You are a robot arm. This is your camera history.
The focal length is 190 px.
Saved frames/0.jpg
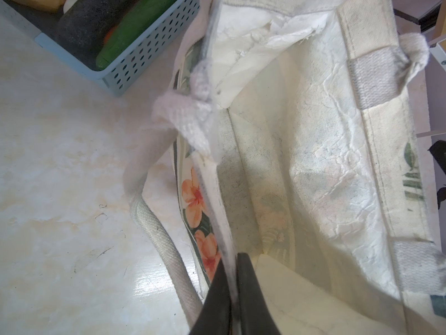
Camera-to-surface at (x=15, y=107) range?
That's 24.9 cm.
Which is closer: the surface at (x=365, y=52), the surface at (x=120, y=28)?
The surface at (x=365, y=52) is the nearer one.
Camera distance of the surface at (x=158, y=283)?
The camera is 29.2 cm from the surface at (x=158, y=283).
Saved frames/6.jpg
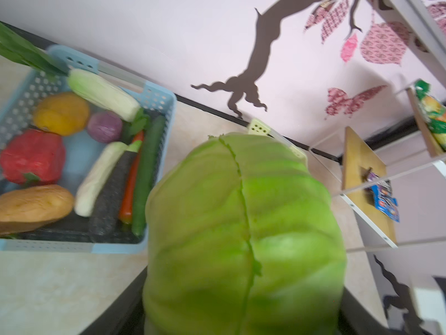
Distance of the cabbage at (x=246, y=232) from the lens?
Depth: 5.6 cm.
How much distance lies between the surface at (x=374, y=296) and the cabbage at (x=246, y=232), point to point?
Approximately 80.6 cm.
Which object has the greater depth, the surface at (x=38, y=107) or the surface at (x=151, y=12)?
Probably the surface at (x=151, y=12).
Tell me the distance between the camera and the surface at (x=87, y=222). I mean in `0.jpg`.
Looks like 26.8 cm.
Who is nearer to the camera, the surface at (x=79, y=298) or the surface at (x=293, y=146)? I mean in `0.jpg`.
The surface at (x=293, y=146) is closest.
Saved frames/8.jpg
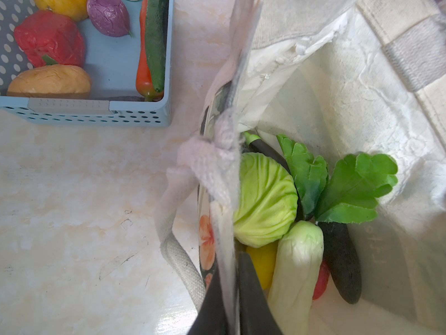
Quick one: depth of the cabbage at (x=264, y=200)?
The depth is 18.8 cm.
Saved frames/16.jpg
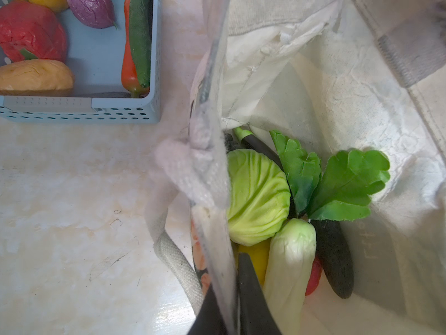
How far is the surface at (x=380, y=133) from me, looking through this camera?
Roughly 14.5 cm.
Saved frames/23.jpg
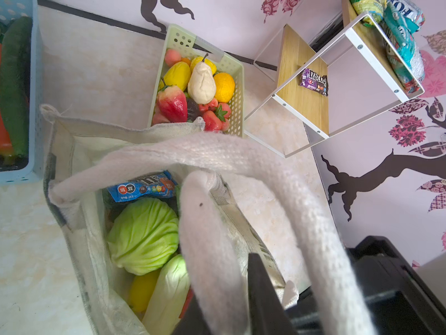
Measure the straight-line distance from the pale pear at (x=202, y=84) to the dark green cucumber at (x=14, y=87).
Estimated: 29.0 cm.
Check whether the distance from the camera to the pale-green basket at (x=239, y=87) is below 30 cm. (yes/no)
no
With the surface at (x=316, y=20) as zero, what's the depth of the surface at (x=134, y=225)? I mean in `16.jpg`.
The surface at (x=134, y=225) sits 15.2 cm further back.
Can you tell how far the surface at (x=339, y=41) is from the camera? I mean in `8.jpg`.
Depth: 14.0 cm.
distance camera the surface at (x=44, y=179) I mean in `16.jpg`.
It's roughly 26.7 cm from the lens.
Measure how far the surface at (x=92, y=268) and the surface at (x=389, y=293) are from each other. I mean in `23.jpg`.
Around 22.0 cm.
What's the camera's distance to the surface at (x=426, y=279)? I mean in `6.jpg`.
Close to 17.7 cm.
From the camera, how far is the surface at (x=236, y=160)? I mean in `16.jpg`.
The depth is 19.9 cm.
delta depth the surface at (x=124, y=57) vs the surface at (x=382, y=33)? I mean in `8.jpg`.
I'd say 19.4 cm.
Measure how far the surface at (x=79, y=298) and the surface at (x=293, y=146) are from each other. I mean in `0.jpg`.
About 33.3 cm apart.
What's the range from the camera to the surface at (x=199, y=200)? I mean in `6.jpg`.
The depth is 6.3 cm.
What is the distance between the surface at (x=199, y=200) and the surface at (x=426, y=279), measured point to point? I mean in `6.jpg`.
25.5 cm or so.
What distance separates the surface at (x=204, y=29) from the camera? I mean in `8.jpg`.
35.8 cm from the camera.
